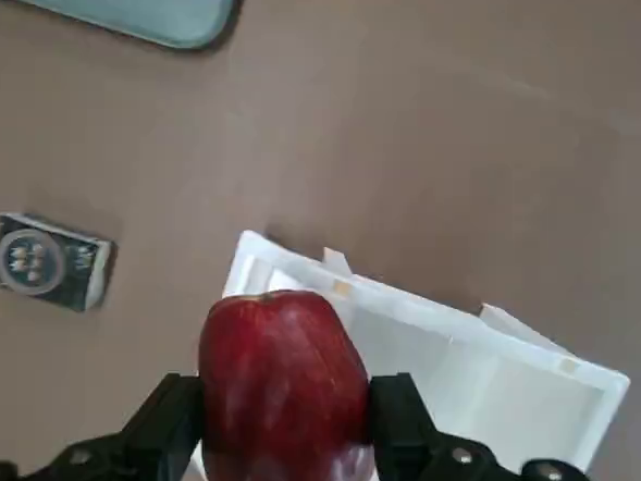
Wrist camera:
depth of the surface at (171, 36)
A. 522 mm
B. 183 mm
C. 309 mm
C. 309 mm
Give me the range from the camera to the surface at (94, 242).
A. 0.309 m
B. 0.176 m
A. 0.309 m
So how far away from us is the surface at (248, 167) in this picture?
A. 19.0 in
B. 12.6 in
B. 12.6 in
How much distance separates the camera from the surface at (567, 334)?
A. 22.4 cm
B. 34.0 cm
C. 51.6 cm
B. 34.0 cm
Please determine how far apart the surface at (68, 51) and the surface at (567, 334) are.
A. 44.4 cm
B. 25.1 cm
A. 44.4 cm
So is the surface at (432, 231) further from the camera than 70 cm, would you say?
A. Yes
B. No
B. No
